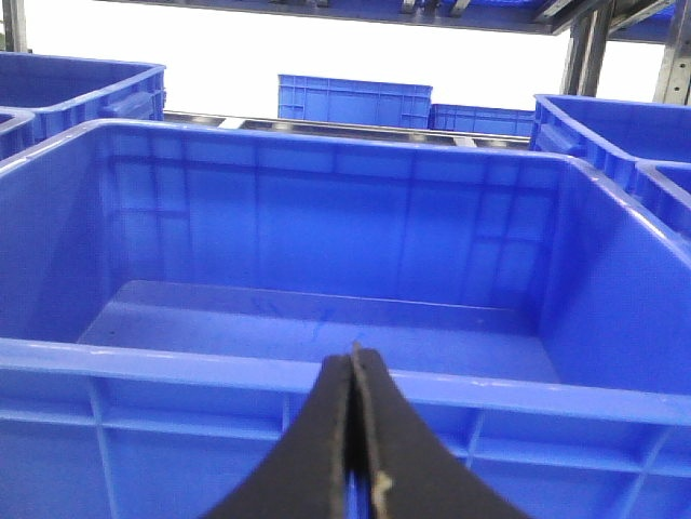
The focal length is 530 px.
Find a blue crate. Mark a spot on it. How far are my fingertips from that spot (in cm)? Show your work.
Where the fingertips would meet: at (352, 391), depth ≈ 11.7 cm
Blue crate: at (329, 100), depth ≈ 138.6 cm
Ahead = object depth − fingertip depth = 138.6 − 11.7 = 126.9 cm
Right of the fingertips ≈ -5.2 cm
Down from the fingertips ≈ -41.9 cm
Straight-line distance = √(ahead² + right² + down²) = √(126.9² + (-5.2)² + (-41.9)²) = 133.7 cm
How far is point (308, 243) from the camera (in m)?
0.495
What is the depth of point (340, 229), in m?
0.487
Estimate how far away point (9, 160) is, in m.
0.356
